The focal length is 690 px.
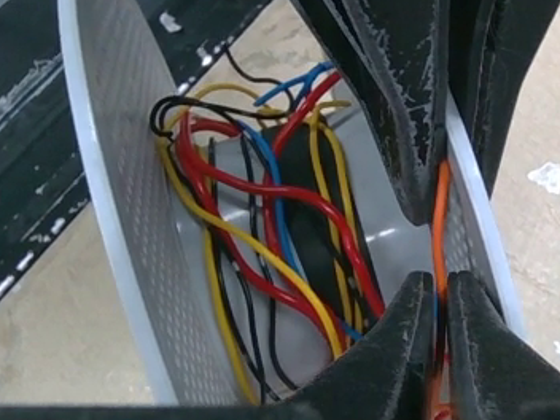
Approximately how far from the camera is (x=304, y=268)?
0.182 metres

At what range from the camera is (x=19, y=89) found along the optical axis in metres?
0.381

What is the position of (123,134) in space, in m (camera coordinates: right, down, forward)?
(-0.031, -0.015, 0.153)

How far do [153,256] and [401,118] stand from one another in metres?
0.058

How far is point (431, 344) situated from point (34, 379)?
25.7 centimetres

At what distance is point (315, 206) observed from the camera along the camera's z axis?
0.182 metres

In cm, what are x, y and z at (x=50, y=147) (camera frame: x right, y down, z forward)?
(-10.8, -3.1, 37.1)

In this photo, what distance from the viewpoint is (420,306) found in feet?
0.384

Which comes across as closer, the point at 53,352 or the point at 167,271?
the point at 167,271

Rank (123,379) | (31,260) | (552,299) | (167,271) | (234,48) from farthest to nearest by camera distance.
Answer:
(234,48)
(31,260)
(123,379)
(552,299)
(167,271)

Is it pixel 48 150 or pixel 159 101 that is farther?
pixel 48 150

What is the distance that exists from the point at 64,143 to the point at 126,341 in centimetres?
10.6

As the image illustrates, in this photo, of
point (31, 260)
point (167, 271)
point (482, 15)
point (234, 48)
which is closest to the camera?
point (482, 15)

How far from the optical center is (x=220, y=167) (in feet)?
0.634

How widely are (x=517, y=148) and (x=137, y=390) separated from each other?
0.684 feet

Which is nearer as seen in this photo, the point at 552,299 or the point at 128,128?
the point at 128,128

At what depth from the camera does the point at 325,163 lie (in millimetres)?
187

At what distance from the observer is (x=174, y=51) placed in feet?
1.258

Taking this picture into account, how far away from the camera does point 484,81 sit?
0.392ft

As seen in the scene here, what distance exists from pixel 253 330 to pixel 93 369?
0.551ft

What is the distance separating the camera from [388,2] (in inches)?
3.90

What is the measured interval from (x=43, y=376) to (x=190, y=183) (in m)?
0.181

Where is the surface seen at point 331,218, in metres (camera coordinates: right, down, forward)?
(0.014, 0.002, 0.181)
